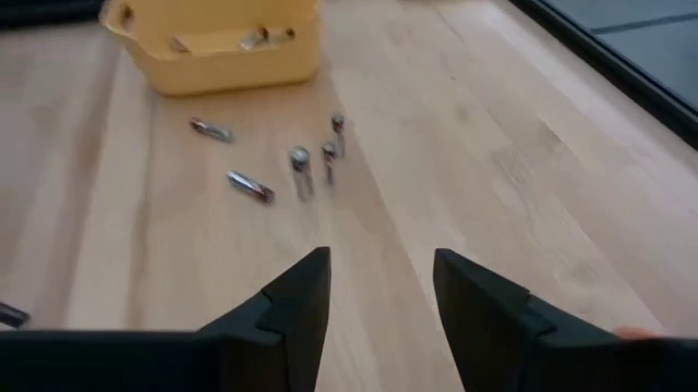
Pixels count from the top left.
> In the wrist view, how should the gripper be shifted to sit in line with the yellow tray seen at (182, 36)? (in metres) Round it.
left by 0.21 m, then up by 0.09 m
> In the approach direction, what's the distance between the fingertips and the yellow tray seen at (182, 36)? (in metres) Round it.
0.36 m
